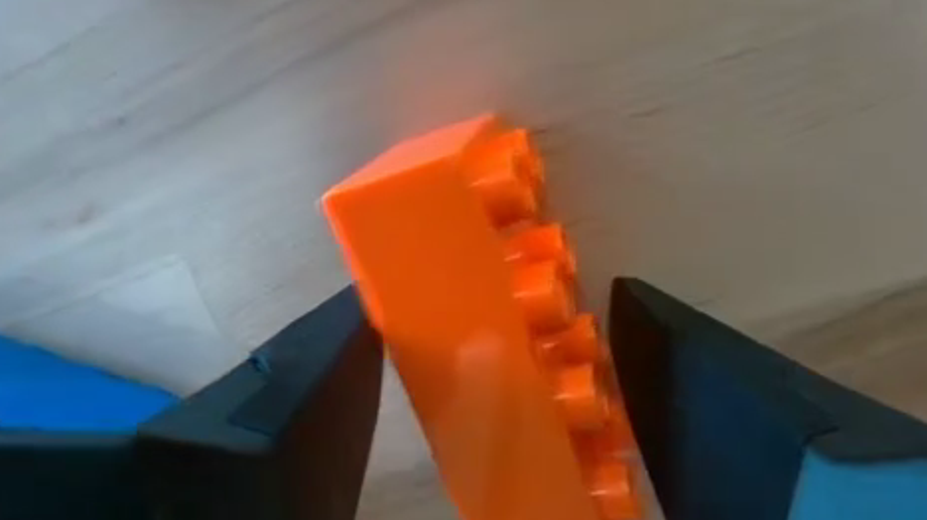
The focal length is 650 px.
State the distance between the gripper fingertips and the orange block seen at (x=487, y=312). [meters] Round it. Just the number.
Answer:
0.03
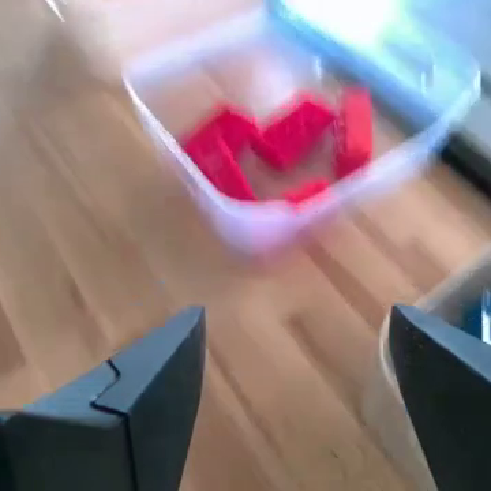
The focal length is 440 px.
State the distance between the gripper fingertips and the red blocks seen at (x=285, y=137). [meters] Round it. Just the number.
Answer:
0.24
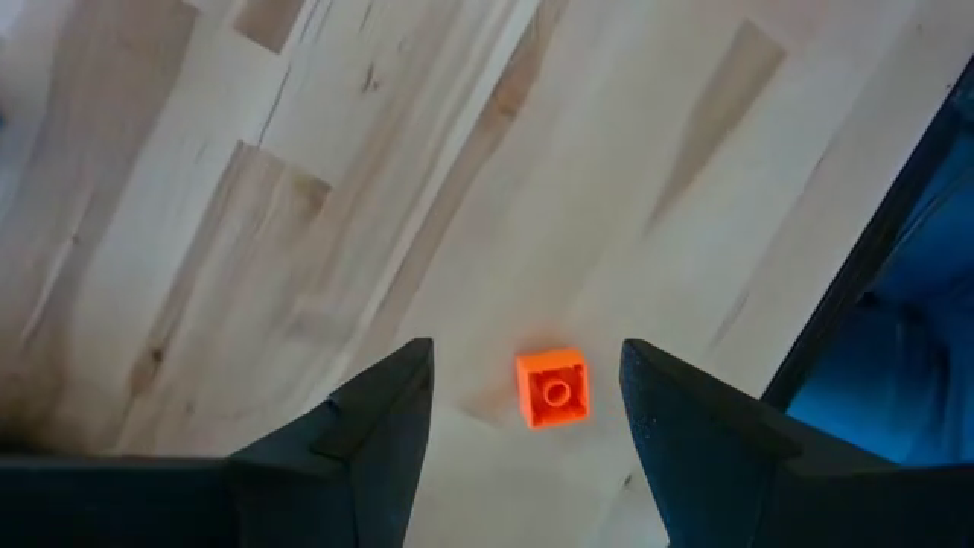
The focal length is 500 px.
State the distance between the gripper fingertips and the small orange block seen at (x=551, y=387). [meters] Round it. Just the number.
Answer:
0.15
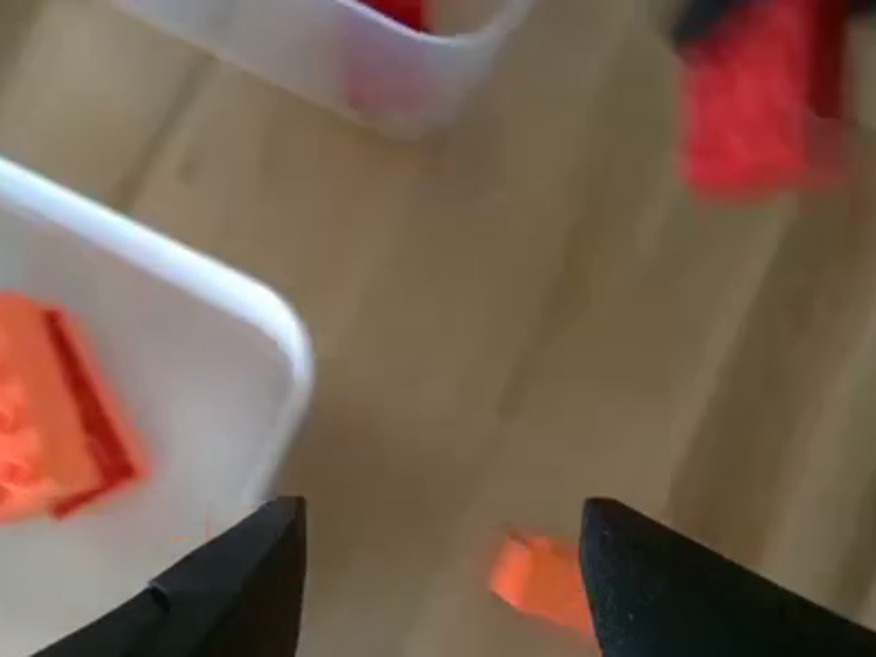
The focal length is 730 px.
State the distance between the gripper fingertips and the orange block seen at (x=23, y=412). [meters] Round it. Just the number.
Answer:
0.15
